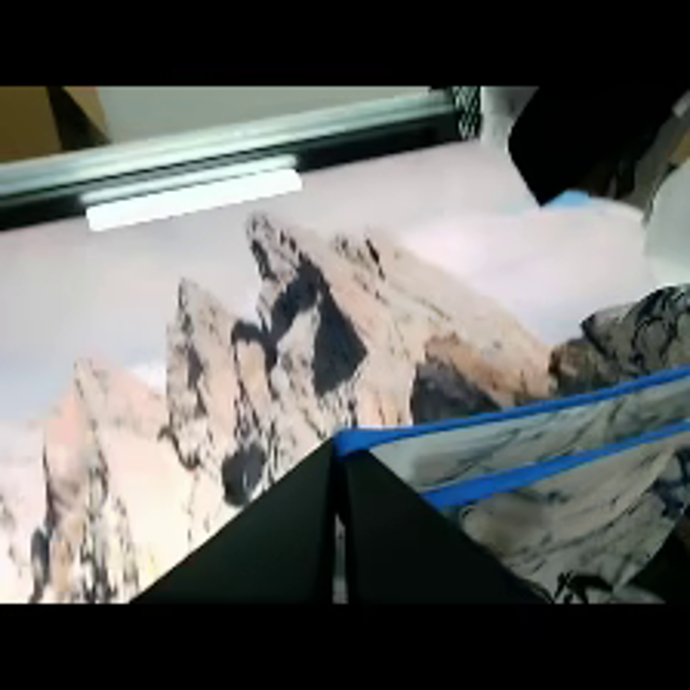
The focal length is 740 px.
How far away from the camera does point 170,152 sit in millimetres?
746

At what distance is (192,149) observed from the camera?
75.0 cm

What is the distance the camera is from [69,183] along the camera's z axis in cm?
73.3

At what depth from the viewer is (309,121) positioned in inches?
30.36

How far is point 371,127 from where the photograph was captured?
784mm

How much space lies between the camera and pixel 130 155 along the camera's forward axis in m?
0.741

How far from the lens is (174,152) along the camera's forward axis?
2.451 feet
